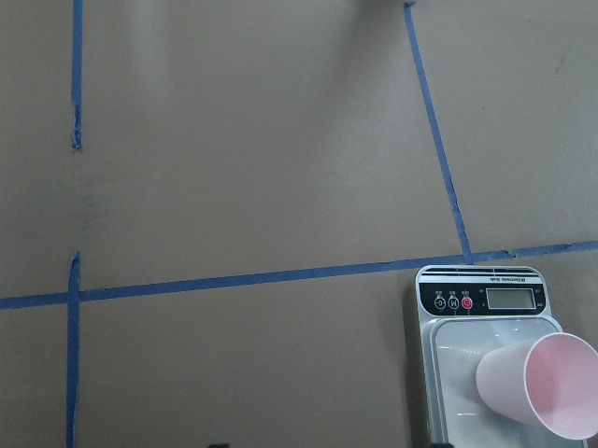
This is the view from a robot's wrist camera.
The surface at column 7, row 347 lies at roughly 14.7 inches from the camera.
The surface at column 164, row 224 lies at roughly 16.8 inches from the camera.
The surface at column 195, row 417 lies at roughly 15.1 inches from the camera.
